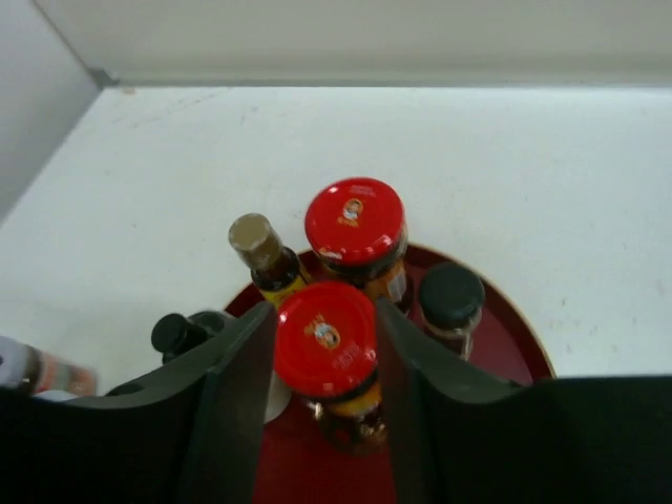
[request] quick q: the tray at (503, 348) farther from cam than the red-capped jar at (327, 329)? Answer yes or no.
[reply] Yes.
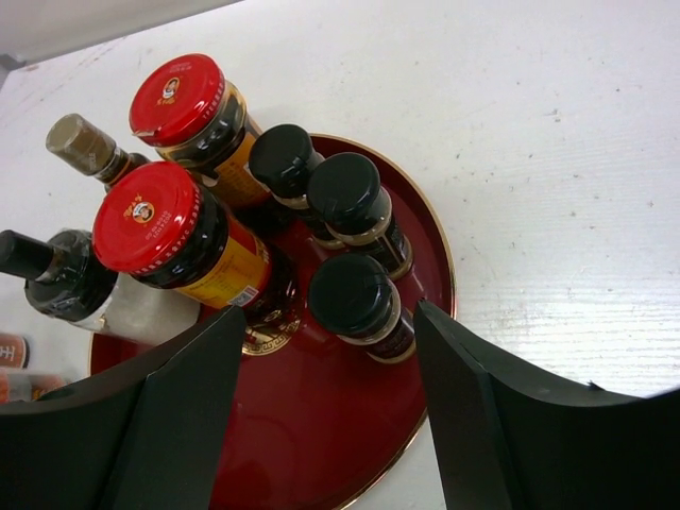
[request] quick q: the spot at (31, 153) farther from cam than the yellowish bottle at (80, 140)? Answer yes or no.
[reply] Yes.
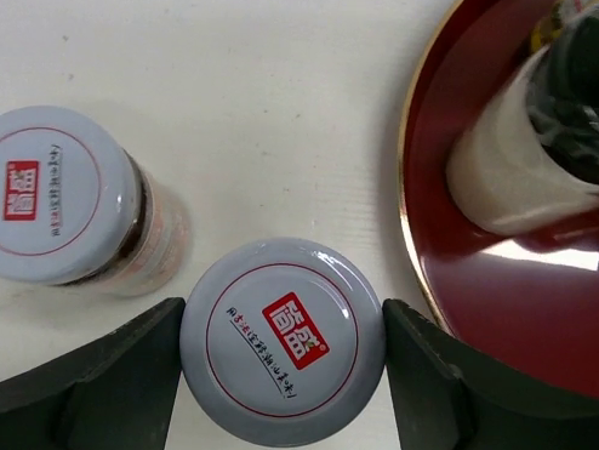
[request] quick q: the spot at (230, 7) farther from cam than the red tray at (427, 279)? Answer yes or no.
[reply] Yes.
